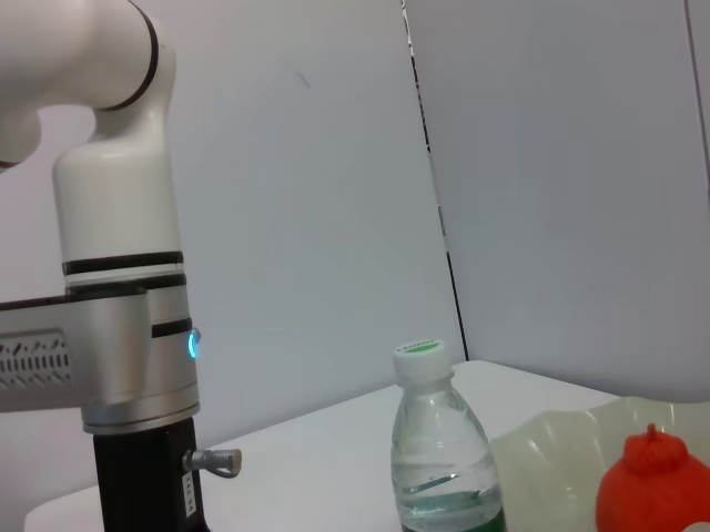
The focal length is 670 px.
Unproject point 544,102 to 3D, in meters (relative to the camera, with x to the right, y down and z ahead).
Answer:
(0.197, -0.179, 0.732)

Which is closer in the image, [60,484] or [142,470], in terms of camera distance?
[142,470]

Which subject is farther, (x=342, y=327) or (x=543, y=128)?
(x=342, y=327)

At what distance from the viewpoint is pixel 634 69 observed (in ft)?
2.066

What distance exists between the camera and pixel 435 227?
37.05 inches

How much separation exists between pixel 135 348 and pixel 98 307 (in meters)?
0.029

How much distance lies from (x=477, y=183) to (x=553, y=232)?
135mm

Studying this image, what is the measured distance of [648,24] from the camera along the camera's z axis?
23.89 inches

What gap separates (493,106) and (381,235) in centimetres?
22.3

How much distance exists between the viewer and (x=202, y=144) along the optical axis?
800 millimetres

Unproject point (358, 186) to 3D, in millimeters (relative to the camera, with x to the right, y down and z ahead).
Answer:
(-5, -107, 888)

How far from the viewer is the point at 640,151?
645 millimetres

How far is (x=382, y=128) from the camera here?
0.896 metres

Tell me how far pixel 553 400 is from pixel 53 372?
54.6cm

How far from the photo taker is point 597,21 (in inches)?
25.69

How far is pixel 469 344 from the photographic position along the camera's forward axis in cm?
96.6

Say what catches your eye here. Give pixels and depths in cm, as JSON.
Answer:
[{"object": "bottle", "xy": [442, 443], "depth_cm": 36.1}]

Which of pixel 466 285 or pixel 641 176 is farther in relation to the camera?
pixel 466 285
